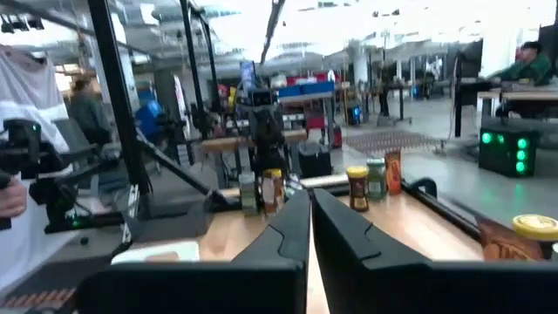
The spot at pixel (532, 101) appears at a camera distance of 282 centimeters.
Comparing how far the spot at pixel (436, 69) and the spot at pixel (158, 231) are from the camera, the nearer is the spot at pixel (158, 231).
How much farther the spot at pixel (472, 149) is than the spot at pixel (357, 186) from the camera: 280 centimeters.
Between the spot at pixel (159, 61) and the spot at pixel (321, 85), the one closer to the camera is the spot at pixel (321, 85).
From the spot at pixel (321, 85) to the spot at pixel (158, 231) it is 274 centimeters.
